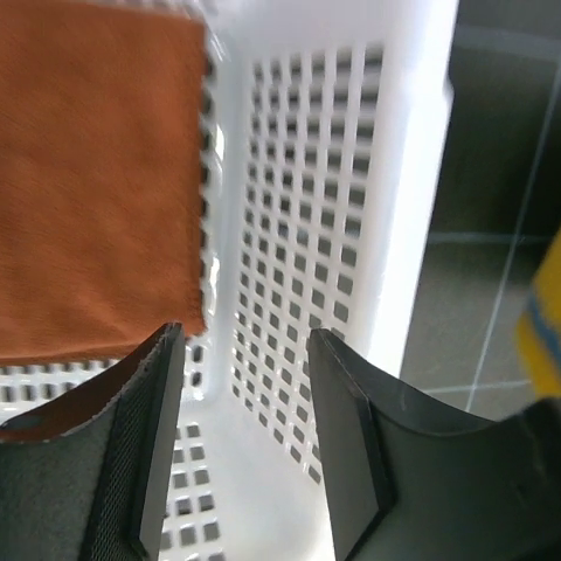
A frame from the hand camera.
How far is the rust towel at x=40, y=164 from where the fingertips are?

It measures 111 mm.

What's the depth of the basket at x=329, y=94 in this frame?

165 mm from the camera.

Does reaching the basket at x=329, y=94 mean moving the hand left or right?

The answer is right.

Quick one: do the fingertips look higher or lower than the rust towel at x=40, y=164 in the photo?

In the photo, the fingertips appear lower than the rust towel at x=40, y=164.

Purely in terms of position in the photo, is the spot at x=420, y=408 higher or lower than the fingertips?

The spot at x=420, y=408 is lower in the photo.

